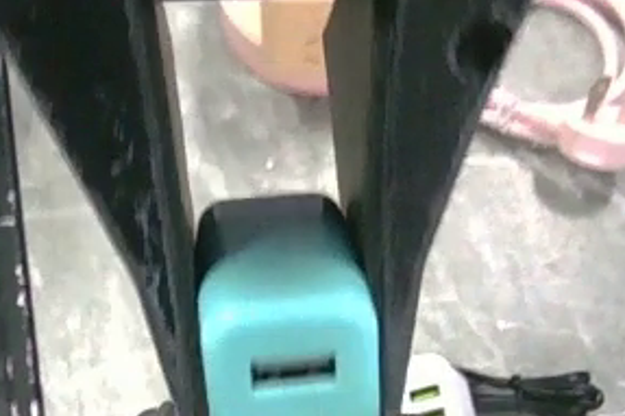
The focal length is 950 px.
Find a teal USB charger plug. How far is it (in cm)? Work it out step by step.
Position in the image: (286, 297)
Edges: (204, 365), (378, 353)
Size in pixels = sqrt((378 - 204)^2 + (365 - 353)^2) = 174 px
Real size ≈ 2.5 cm
Distance from the camera = focal length * real size / size in pixels = 950 * 2.5 / 174 = 13.6 cm
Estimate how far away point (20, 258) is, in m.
0.432
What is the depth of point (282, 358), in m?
0.138
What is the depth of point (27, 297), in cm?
42.6
